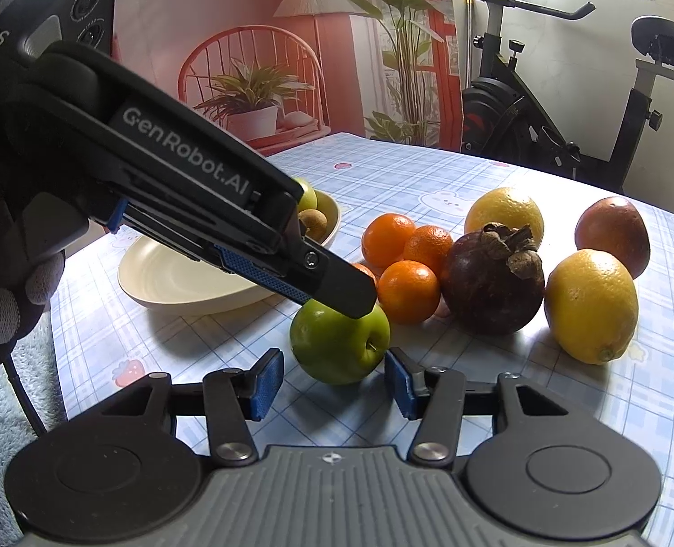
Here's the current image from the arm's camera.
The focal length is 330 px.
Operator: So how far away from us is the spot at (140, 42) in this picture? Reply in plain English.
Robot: From where the picture was taken, the spot at (140, 42) is about 24.0 in away.
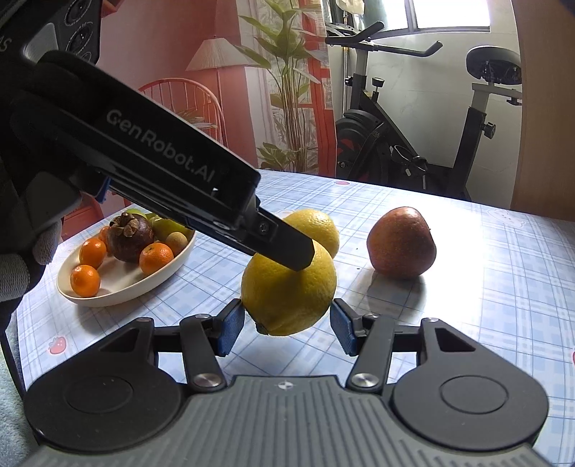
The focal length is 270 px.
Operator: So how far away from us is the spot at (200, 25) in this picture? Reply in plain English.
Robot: From where the picture was taken, the spot at (200, 25) is about 27.6 in away.
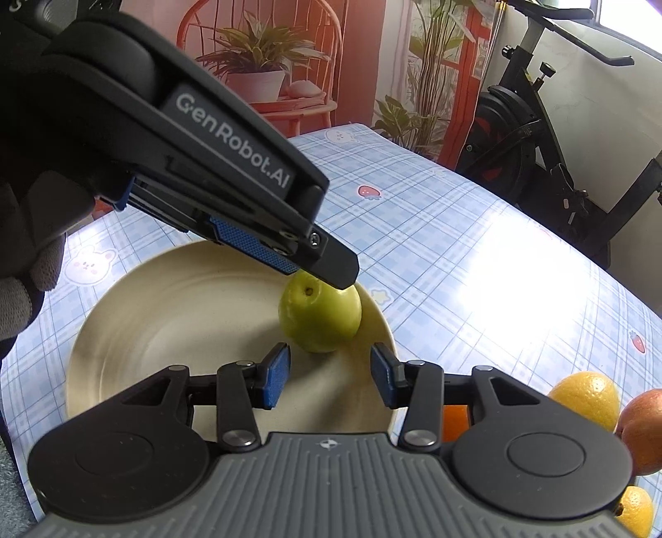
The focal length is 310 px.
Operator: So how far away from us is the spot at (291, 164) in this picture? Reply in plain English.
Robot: From where the picture was taken, the spot at (291, 164) is about 3.3 in away.
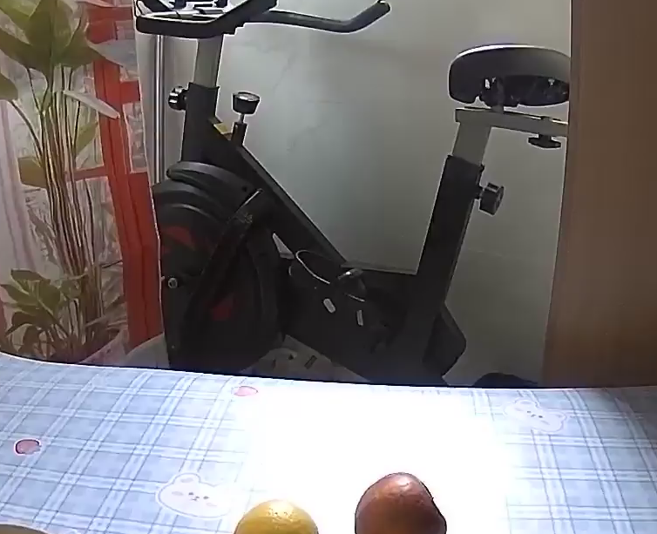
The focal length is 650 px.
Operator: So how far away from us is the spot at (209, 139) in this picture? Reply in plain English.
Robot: From where the picture was taken, the spot at (209, 139) is about 53.1 in away.
